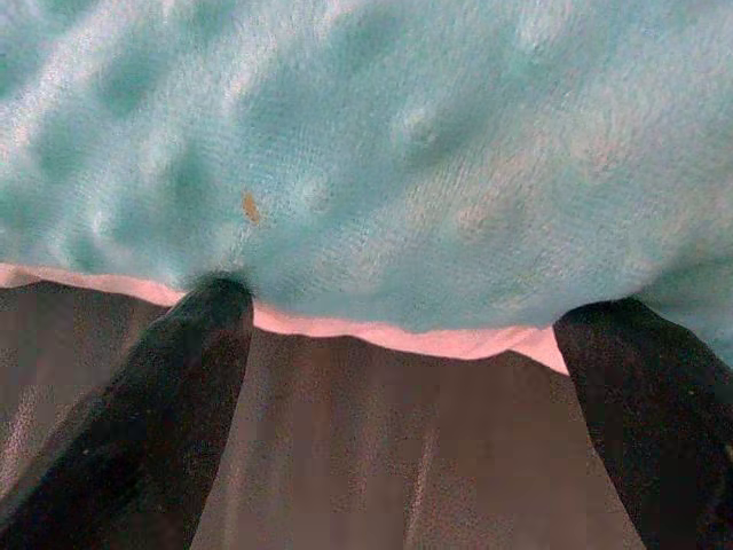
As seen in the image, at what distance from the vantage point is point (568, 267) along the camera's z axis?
78 mm

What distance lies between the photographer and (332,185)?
0.076 m

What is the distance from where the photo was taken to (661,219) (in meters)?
0.070

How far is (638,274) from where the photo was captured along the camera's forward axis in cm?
7.8

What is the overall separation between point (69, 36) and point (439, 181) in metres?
0.063

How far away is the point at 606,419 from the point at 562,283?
0.025 m

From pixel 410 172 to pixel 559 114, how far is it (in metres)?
0.022

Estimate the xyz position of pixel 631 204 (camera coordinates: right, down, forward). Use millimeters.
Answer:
(39, -10, 69)

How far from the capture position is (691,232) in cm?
7.1

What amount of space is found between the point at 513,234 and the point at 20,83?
0.278ft

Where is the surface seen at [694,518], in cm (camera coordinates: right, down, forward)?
(4.3, 3.2, 6.2)

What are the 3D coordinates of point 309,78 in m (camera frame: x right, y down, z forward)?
(-0.008, -0.028, 0.067)

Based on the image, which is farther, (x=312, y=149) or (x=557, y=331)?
(x=557, y=331)

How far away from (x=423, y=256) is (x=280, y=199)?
26 mm

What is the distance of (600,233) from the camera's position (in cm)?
7.3

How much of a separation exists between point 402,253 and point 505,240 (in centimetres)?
1.7

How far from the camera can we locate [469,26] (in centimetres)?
6.1

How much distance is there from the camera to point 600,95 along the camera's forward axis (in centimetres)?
6.2

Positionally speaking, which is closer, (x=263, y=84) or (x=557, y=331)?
(x=263, y=84)

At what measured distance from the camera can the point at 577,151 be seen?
6.5cm
